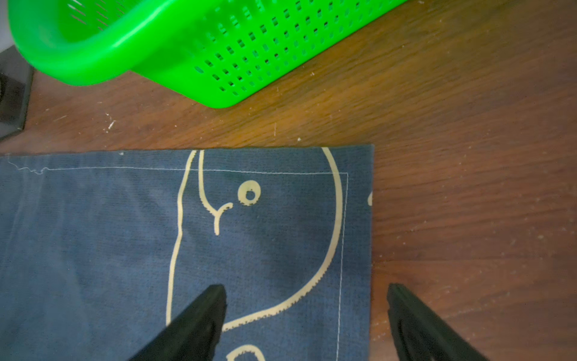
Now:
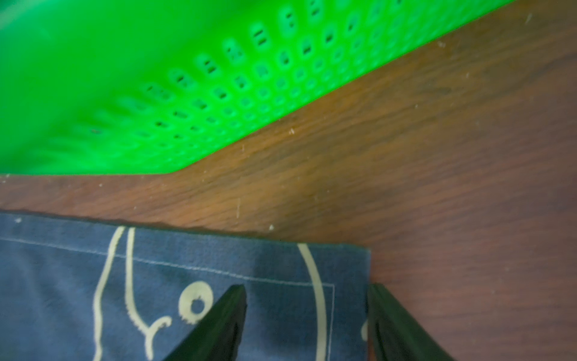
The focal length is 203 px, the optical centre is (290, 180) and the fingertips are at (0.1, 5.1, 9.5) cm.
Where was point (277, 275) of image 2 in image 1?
[307, 169]
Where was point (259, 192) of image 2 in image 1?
[290, 117]
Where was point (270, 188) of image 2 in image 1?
[297, 113]
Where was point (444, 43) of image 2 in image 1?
[423, 1]
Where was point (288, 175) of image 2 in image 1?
[310, 103]
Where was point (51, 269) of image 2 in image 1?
[146, 183]
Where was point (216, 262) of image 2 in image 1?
[262, 166]
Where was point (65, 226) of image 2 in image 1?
[155, 154]
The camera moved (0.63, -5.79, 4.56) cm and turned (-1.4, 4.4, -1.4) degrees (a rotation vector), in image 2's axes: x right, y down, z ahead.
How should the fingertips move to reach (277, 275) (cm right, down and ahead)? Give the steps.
Match in image 1: (307, 169)
Lens distortion: small
Corrected for the turn = (307, 169) rotated by (1.4, -4.4, 1.4) degrees = (292, 164)
Parallax in y = 164 - 275 = -111 px
Pixels from centre = 164 - 180 = -16 px
Depth = (focal length * move down - pixels from centre * move ahead) / parallax = (203 * (-5.79) - (-16) * 4.56) / (-111) = (-1175.37 - (-72.96)) / (-111) = -1102.41 / (-111) = 9.9 cm
Right of the camera: about -0.6 cm
Down from the camera: about 4.4 cm
From the fingertips = (right, down, depth) - fingertips = (-0.6, 4.4, 9.9) - (0.1, 5.1, 9.5) = (-0.7, -0.7, 0.4) cm
Between the fingers? maybe
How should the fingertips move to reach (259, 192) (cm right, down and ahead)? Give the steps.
Match in image 1: (290, 117)
Lens distortion: small, but non-square pixels can throw off triangulation
Estimated depth: about 11.7 cm
Right of the camera = (x - centre x) * depth / focal length = (259 - 290) * 11.7 / 203 = -1.8 cm
Down from the camera = (y - centre y) * depth / focal length = (192 - 180) * 11.7 / 203 = 0.7 cm
From the fingertips = (right, down, depth) - fingertips = (-1.8, 0.7, 11.7) - (0.1, 5.1, 9.5) = (-1.9, -4.4, 2.2) cm
Between the fingers? no
